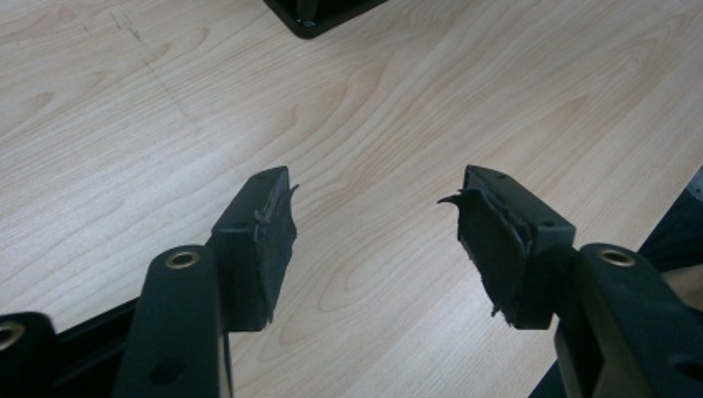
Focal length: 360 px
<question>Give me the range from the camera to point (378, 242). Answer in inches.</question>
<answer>9.9 inches</answer>
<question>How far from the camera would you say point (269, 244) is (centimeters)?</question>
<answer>8.4 centimeters</answer>
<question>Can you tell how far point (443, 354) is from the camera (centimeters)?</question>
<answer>23.4 centimeters</answer>
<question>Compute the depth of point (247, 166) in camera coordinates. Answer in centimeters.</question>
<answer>25.1 centimeters</answer>
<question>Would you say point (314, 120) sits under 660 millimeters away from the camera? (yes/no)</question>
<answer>yes</answer>
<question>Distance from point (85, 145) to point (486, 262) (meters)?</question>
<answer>0.258 meters</answer>
